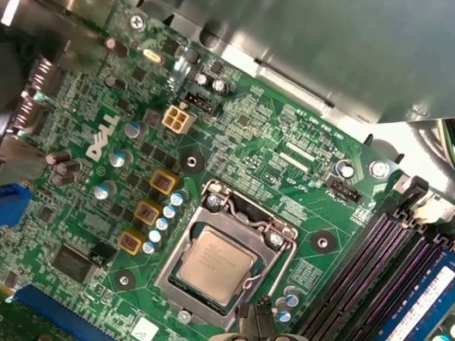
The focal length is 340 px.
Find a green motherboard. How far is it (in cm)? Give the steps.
Position in the image: (286, 164)
Edge pixels: (35, 132), (315, 298)
Apparent size = √((315 - 35)² + (298 - 132)²) = 326 px
True size ≈ 16.8 cm
Distance from the camera = focal length · true size / apparent size = 340 · 16.8 / 326 = 17.5 cm
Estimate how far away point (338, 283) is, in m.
0.161
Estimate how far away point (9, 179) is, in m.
0.157
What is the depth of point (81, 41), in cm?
14.5
